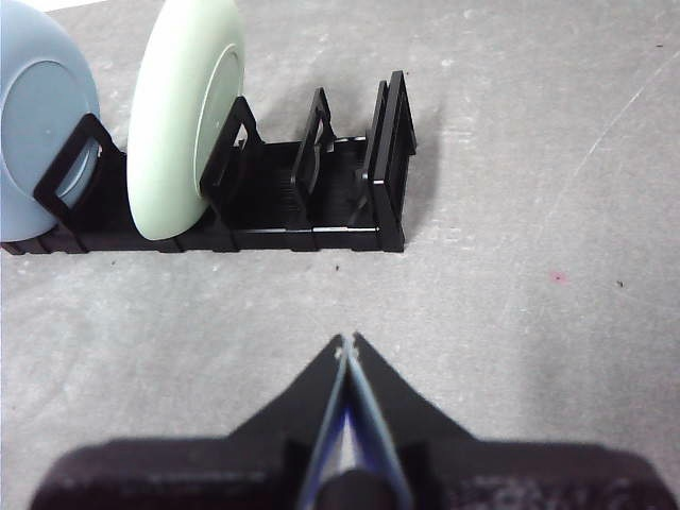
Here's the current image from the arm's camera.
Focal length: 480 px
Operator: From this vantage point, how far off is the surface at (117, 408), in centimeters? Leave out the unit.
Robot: 35.6
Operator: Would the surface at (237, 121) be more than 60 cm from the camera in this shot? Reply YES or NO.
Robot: NO
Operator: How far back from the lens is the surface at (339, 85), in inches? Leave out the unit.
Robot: 20.3
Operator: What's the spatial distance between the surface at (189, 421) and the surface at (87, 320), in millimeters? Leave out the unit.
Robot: 150
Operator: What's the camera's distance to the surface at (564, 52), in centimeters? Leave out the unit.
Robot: 45.1
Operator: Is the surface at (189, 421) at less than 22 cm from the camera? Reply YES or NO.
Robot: NO
